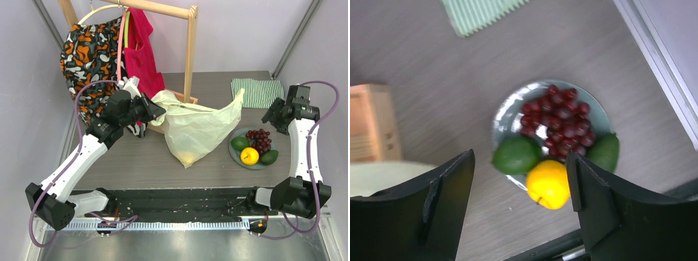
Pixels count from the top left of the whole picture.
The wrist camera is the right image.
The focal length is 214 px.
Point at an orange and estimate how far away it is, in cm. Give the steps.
Location: (548, 185)
Edge pixels: (543, 161), (551, 209)
Apparent span = sqrt((551 - 543)^2 + (209 - 161)^2) = 49 px
True span: about 7.8 cm
Distance from the camera = focal length * true span / apparent span = 214 * 7.8 / 49 = 34.1 cm
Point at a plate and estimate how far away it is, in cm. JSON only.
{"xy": [505, 116], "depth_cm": 39.7}
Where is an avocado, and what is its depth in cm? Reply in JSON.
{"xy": [516, 155], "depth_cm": 34.9}
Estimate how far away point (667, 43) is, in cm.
33.8
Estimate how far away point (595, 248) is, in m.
0.091
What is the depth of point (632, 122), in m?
0.373
